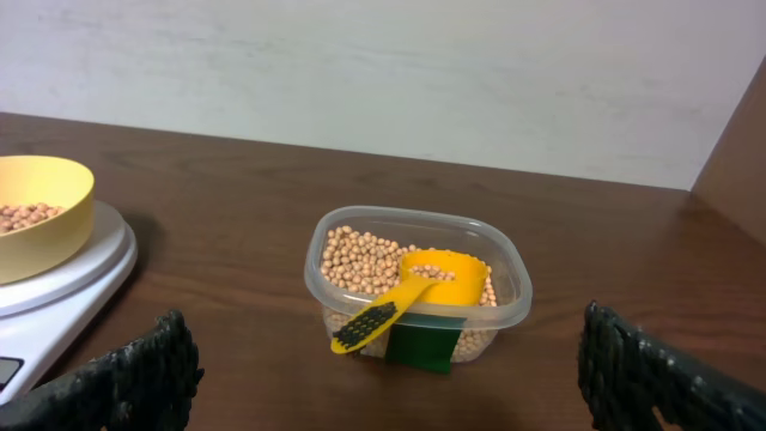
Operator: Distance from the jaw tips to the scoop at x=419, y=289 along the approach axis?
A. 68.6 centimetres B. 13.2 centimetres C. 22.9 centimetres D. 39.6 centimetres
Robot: B
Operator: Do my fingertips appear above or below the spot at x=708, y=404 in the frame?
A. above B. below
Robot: A
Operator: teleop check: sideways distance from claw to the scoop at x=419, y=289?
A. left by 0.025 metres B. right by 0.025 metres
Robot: B
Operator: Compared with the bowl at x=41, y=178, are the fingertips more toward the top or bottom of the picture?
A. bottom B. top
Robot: A
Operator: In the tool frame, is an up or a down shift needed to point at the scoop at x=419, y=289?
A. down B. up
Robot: A
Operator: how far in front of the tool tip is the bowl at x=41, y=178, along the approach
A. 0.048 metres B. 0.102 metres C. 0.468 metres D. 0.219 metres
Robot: D
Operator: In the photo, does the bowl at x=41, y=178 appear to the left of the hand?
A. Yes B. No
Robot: A
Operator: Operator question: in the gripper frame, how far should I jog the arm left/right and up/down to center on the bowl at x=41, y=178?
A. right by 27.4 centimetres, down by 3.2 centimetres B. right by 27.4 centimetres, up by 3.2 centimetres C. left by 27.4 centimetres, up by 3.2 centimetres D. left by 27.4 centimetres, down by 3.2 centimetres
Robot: D
